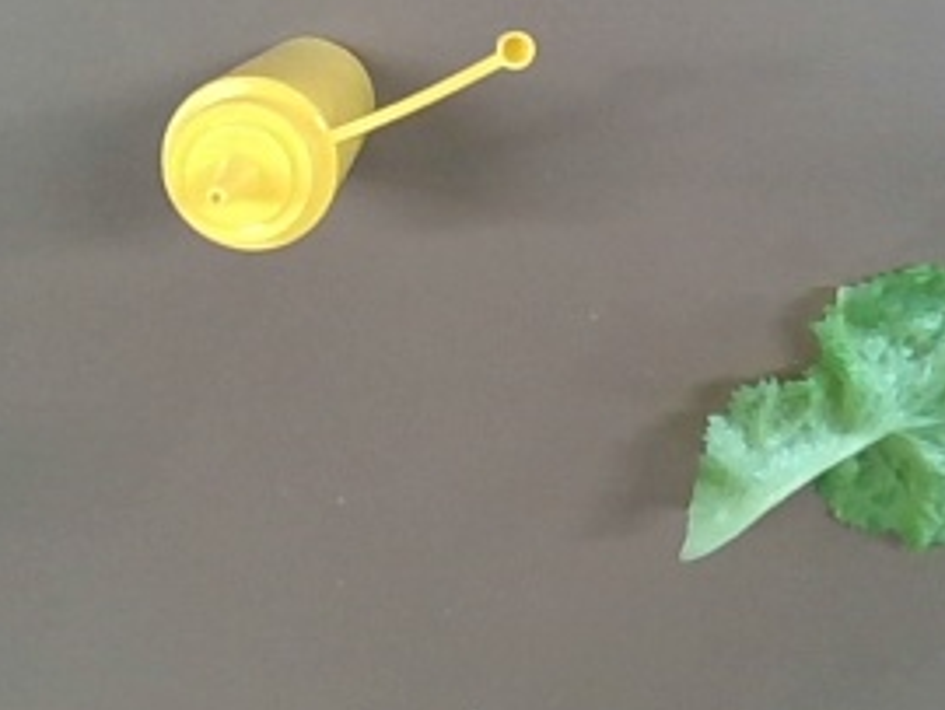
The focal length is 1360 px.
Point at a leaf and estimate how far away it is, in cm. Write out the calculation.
Pixel: (939, 410)
Endpoints: (883, 279), (892, 534)
Apparent size = √((892 − 883)² + (534 − 279)²) = 255 px
Physical size ≈ 10.2 cm
Depth = focal length × physical size / apparent size = 1360 × 10.2 / 255 = 54.4 cm
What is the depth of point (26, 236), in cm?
51.0
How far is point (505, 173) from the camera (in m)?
0.501
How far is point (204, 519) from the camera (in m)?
0.538
